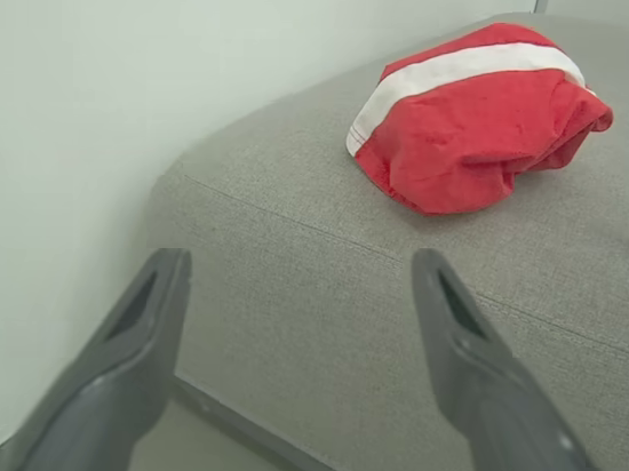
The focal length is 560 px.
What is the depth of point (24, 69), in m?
0.439
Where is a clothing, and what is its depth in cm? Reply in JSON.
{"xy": [476, 117], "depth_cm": 39.7}
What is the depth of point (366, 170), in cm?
46.8
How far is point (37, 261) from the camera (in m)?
0.519
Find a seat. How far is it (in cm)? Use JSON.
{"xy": [590, 290], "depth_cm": 36.9}
